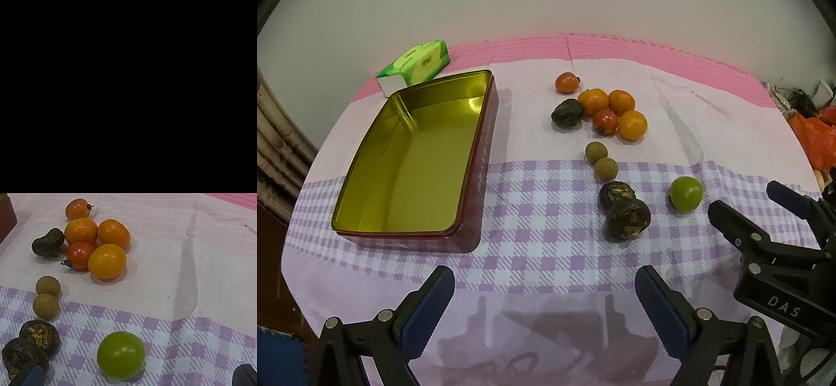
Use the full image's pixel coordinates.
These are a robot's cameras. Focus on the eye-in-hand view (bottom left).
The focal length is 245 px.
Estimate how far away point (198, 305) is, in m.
0.22
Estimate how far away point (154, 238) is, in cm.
29.5
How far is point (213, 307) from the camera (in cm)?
22.8
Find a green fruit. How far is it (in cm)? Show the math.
Location: (121, 355)
Opposite edges: (120, 331), (120, 382)
Apparent span = 382 - 331 = 51 px
True span ≈ 3.9 cm
Depth = focal length * true span / apparent span = 245 * 3.9 / 51 = 18.7 cm
